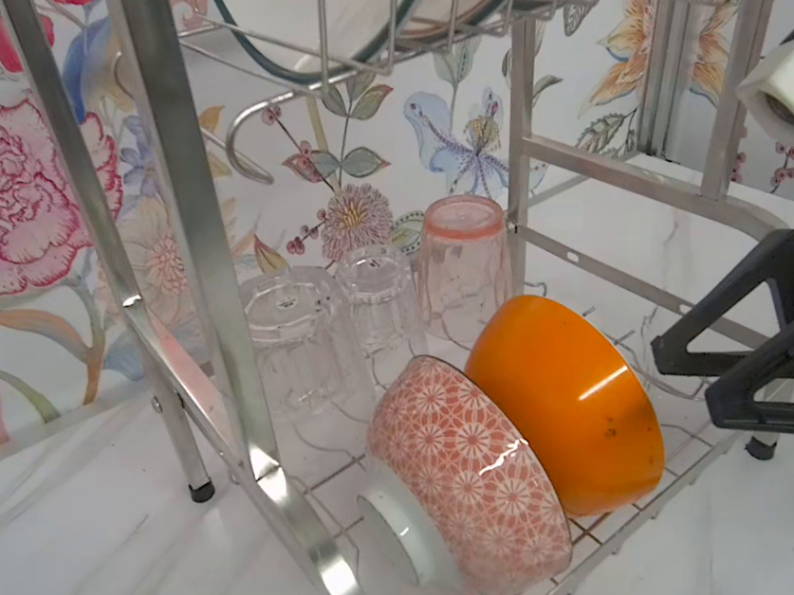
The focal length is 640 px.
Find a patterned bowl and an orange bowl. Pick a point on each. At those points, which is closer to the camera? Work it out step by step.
Patterned bowl: pixel (459, 483), depth ~ 25.9 cm
Orange bowl: pixel (568, 396), depth ~ 28.7 cm
Depths: 25.9 < 28.7
Closer to the camera: patterned bowl
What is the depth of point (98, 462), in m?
0.476
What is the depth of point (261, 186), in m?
0.591
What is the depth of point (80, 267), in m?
0.519
